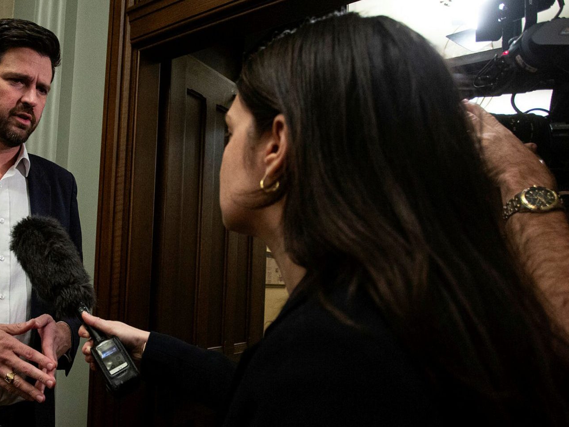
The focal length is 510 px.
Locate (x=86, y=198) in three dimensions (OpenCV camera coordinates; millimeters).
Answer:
(-774, -58, 1914)

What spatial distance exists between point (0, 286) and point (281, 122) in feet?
3.09

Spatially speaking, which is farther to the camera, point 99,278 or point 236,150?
point 99,278

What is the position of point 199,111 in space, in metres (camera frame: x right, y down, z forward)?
(-0.37, -0.44, 2.16)

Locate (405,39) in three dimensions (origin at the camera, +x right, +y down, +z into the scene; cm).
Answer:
(15, -22, 68)

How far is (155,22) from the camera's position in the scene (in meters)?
1.78

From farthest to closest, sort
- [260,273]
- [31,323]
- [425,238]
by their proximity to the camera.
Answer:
1. [260,273]
2. [31,323]
3. [425,238]

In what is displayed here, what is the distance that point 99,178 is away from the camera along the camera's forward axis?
186 centimetres

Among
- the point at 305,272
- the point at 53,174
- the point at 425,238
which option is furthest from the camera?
the point at 53,174

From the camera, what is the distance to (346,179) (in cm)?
62

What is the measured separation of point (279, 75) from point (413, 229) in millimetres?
275

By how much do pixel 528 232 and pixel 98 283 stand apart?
4.72ft

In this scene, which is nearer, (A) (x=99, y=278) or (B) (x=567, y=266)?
(B) (x=567, y=266)

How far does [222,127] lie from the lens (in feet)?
7.57

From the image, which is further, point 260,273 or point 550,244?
point 260,273

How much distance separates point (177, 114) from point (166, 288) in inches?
27.3

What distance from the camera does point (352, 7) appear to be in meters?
3.39

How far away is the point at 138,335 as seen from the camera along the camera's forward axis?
1.09 meters

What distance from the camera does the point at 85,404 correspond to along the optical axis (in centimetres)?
181

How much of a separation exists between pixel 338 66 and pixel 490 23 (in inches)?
48.9

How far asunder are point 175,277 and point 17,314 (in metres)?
0.78

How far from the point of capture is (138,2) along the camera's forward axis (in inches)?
72.2

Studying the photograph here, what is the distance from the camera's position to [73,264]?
1.09m
